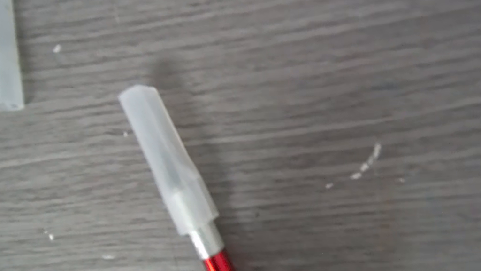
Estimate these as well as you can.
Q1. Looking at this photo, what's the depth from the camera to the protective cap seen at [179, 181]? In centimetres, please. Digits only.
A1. 9.2

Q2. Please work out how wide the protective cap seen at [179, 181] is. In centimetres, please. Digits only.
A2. 1.1

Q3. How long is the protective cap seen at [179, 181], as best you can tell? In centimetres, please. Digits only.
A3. 4.4

